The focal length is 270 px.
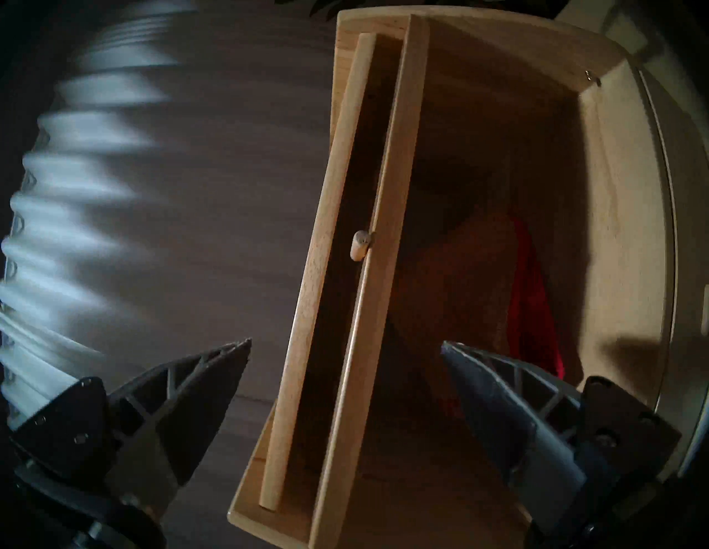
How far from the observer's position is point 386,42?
0.664ft

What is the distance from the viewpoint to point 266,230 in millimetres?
1005

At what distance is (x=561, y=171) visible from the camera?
0.226m

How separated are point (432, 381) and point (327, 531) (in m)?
0.191

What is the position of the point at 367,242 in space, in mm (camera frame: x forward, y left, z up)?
(154, -10, 18)

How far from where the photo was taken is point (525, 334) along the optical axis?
19.4 cm

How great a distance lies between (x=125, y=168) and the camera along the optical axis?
99.8cm

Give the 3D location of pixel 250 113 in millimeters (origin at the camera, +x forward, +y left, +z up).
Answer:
(1015, 403, 641)

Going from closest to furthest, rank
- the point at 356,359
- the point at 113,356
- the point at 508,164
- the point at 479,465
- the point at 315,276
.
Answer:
the point at 356,359
the point at 315,276
the point at 479,465
the point at 508,164
the point at 113,356

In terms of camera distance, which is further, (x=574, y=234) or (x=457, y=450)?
(x=457, y=450)

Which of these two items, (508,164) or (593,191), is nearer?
(593,191)

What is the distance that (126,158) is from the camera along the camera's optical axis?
1000mm

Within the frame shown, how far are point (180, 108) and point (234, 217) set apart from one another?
56.8cm

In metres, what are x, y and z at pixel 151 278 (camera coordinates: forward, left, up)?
(0.979, 0.782, -0.022)

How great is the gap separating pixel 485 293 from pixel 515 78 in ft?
0.659

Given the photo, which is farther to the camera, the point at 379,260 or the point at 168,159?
the point at 168,159

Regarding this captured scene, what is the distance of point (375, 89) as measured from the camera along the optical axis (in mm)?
208

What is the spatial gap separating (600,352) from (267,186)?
1055 millimetres

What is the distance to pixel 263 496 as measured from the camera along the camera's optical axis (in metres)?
0.164

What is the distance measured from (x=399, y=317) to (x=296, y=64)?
1207 mm

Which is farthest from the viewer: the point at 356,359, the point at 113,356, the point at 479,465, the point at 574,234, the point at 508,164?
the point at 113,356

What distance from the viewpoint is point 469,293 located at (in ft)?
0.870

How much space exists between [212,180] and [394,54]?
39.35 inches
